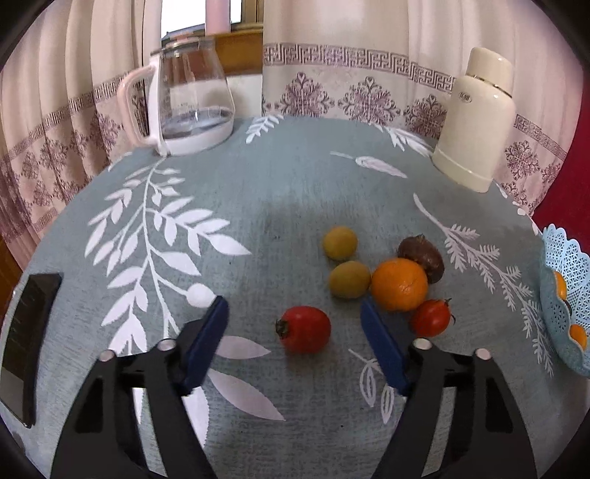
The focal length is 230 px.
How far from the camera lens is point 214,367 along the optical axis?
113mm

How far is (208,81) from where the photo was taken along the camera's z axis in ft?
0.907

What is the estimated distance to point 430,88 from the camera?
39.4 cm

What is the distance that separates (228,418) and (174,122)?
0.374 m

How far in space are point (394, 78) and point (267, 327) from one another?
0.537 metres

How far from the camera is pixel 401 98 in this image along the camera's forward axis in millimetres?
399

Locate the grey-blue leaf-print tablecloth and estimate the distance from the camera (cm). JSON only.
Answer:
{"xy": [258, 206], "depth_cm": 21.6}

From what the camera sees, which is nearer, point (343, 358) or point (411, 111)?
point (343, 358)

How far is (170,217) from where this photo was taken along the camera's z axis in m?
0.202

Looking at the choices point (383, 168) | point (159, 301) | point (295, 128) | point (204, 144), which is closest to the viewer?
point (159, 301)

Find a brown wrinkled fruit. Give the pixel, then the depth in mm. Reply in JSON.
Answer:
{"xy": [420, 258], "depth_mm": 138}

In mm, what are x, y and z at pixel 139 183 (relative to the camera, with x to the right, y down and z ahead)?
(-204, -77, 245)

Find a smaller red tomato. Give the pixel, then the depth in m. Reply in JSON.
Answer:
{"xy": [430, 318], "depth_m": 0.116}

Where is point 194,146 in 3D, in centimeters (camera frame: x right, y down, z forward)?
(-15.2, -14.9, 30.8)

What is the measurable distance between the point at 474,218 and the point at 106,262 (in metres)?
0.410

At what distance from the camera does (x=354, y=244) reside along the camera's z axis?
167 millimetres

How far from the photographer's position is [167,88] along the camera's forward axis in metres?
0.243

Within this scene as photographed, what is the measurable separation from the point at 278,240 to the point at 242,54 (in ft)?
1.606

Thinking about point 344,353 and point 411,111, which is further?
point 411,111

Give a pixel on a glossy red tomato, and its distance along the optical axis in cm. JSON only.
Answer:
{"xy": [304, 333], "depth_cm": 11.1}

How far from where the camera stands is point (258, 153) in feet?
0.978
